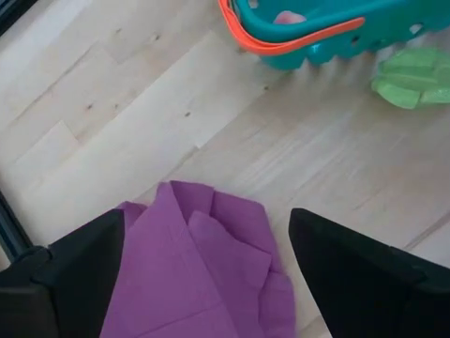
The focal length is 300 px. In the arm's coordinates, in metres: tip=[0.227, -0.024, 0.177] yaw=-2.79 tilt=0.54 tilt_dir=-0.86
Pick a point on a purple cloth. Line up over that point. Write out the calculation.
Purple cloth: at (198, 253)
Spot straight below the gripper: (232, 221)
Gap right in the image ≈ -0.024 m
Gap up in the image ≈ -0.024 m
Image right, in the arm's axes = (cos(yaw), sin(yaw)) = (cos(-2.79), sin(-2.79)) = (-0.939, -0.344)
Image up, in the arm's axes = (-sin(yaw), cos(yaw)) = (0.344, -0.939)
Move = gap right * image right + gap up * image up = -0.024 * (-0.939, -0.344) + (-0.024) * (0.344, -0.939) = (0.014, 0.031) m
New position = tip + move = (0.227, -0.024) + (0.014, 0.031) = (0.241, 0.007) m
Length of the move = sqrt(0.014^2 + 0.031^2) = 0.034 m
Already lined up (within 0.02 m)? 0.034 >= 0.02, so no
